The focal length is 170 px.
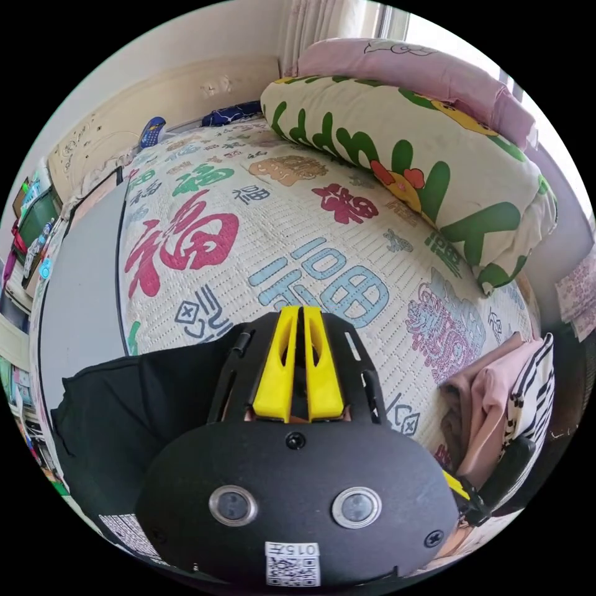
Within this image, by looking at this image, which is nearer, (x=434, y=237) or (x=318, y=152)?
(x=434, y=237)

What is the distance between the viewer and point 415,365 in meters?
0.252

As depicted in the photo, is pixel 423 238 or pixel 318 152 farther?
pixel 318 152

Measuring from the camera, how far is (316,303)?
288 mm

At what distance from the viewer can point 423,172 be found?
0.309 metres

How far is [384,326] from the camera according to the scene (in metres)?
0.280

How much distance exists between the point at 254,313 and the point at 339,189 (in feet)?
1.490

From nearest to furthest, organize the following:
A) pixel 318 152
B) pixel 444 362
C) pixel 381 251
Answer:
1. pixel 444 362
2. pixel 381 251
3. pixel 318 152

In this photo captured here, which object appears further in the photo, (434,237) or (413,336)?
(434,237)

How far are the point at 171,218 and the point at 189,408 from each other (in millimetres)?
458

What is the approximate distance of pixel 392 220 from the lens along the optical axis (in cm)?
41.7

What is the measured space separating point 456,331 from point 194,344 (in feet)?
1.659

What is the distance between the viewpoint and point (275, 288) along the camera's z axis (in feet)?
0.962

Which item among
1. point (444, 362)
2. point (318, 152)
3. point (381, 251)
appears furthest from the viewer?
point (318, 152)

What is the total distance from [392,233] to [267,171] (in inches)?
17.53

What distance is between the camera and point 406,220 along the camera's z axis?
432mm

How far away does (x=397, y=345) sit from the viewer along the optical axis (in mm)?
266

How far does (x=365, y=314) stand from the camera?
28.7cm

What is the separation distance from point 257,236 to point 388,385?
0.367 m

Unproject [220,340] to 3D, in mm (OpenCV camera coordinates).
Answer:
(-120, 55, 246)

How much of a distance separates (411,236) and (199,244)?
523 mm

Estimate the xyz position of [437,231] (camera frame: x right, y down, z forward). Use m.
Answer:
(0.454, -0.239, 0.439)

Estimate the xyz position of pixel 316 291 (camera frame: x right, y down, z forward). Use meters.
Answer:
(0.029, -0.022, 0.298)
